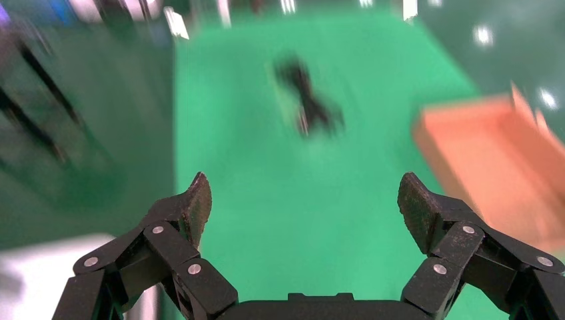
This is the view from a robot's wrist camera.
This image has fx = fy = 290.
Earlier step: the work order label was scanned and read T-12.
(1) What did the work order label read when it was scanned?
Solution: The work order label read T-12.
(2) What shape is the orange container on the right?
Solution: It looks roughly rectangular, with an open top.
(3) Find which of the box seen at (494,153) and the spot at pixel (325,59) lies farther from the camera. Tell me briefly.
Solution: Farther: the spot at pixel (325,59)
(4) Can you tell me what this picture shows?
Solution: Two black gripper fingers reach over a blurry green surface with a dark bundled item lying on it, an orange open container to the right and a whitish object at the lower left.
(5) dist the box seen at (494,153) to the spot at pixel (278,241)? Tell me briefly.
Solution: 38.7 cm
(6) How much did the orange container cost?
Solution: I can't tell its price from the photo.
